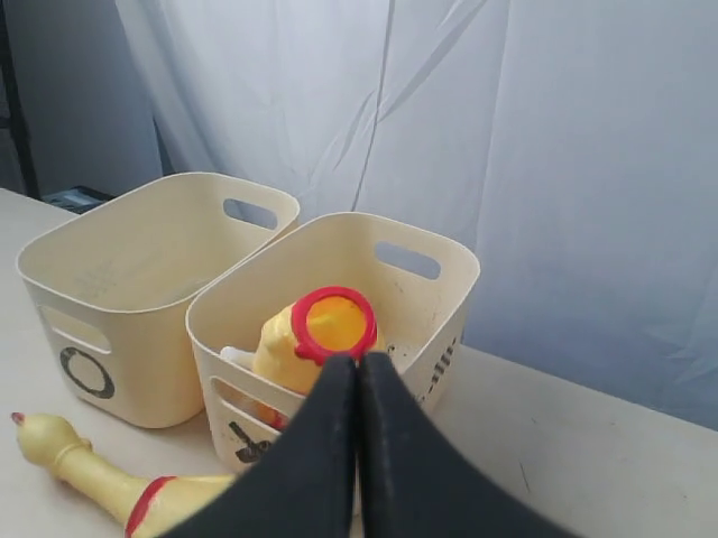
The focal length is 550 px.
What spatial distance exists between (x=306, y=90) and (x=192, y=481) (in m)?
0.498

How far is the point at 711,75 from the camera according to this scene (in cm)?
49.0

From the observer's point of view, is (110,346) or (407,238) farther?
(407,238)

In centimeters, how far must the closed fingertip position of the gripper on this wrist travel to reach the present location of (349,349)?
19.0

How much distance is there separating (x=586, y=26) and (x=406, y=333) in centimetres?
34.8

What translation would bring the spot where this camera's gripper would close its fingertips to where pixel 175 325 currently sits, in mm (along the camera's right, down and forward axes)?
(-140, 30, 309)

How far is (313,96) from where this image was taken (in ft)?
2.365

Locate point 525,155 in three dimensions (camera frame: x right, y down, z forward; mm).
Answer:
(185, -99, 610)

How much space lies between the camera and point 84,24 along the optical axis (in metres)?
1.011

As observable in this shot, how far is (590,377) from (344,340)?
49.7 centimetres

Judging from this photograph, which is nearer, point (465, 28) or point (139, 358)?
point (139, 358)

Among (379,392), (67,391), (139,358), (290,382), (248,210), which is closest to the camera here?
(379,392)

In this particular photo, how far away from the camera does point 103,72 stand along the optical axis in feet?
3.449

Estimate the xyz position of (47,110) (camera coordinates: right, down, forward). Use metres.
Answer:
(-0.647, -0.283, 1.167)

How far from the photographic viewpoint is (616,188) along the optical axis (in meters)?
0.577

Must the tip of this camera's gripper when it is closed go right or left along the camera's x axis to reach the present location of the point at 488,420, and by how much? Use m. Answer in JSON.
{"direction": "right", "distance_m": 0.124}

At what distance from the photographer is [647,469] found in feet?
1.586

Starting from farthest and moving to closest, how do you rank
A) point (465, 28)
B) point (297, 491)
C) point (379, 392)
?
1. point (465, 28)
2. point (379, 392)
3. point (297, 491)

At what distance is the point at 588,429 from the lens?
520 millimetres

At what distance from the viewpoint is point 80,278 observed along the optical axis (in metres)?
0.547

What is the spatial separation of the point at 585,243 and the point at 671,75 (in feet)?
0.636

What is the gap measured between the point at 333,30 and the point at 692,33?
0.372 metres

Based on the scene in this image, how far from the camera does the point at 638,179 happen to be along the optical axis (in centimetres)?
56.2

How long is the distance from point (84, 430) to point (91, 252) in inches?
6.68

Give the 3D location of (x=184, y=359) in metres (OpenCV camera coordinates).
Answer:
(-0.141, 0.093, 0.453)

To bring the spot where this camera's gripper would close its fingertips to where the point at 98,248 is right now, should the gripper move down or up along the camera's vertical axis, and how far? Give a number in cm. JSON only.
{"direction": "up", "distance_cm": 2.9}
